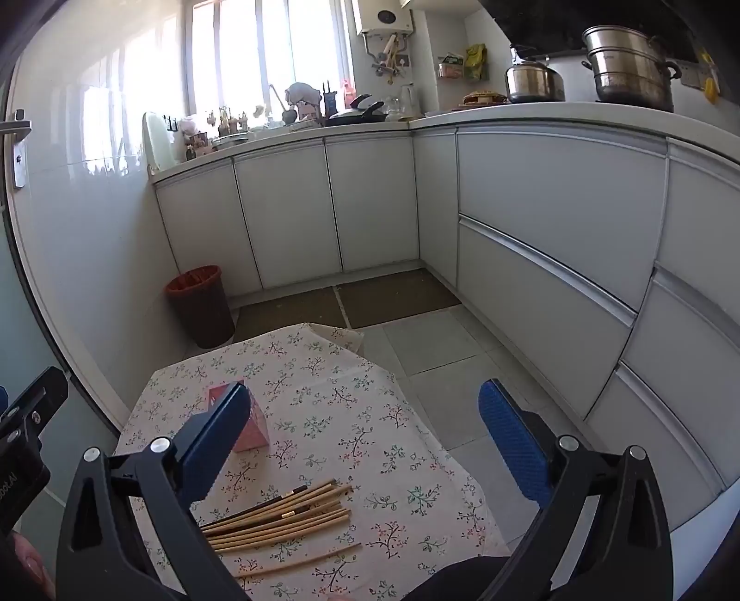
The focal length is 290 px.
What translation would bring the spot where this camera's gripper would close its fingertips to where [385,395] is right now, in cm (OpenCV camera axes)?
(3.6, 12.8, 37.3)

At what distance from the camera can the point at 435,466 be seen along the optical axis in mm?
367

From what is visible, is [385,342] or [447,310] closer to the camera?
[385,342]

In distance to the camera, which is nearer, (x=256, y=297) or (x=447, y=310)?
(x=447, y=310)

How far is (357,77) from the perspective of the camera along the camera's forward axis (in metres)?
1.35

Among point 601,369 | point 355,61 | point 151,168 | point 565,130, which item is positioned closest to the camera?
point 565,130

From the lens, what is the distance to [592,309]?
47.6 cm

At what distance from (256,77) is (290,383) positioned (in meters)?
1.84

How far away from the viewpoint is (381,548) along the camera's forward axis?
10.41 inches

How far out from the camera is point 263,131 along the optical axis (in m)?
1.42

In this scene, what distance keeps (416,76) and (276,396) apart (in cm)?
186.5

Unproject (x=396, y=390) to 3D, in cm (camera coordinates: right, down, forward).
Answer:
(6.0, 16.7, 54.1)

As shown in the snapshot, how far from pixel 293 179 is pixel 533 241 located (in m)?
0.96

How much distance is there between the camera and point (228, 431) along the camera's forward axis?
87 millimetres

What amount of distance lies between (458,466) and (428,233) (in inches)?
42.68

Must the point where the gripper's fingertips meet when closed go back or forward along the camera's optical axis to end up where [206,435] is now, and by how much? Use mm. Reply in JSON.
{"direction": "back", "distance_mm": 56}

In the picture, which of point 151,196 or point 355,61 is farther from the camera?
point 355,61

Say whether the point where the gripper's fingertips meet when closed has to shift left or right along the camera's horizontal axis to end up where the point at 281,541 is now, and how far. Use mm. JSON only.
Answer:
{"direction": "left", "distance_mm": 115}

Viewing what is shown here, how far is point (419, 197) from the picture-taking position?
1.26 m

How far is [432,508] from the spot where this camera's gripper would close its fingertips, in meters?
0.31

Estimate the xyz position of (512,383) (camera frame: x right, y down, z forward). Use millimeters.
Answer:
(464, 245, 790)

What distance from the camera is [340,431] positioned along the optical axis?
44.3cm

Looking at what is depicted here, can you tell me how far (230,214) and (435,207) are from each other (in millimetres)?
894

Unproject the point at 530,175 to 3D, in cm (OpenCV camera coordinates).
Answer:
(40.9, -32.1, 56.6)

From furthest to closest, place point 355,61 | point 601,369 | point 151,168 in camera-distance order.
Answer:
point 355,61 → point 151,168 → point 601,369

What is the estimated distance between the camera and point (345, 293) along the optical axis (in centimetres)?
138.7

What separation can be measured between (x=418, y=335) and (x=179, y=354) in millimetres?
1014
